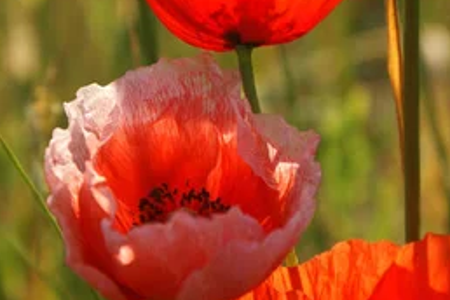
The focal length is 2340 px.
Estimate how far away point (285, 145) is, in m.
0.373
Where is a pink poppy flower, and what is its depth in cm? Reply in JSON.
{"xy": [178, 187], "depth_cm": 39.3}
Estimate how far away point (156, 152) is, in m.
0.394
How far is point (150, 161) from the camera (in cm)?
39.3
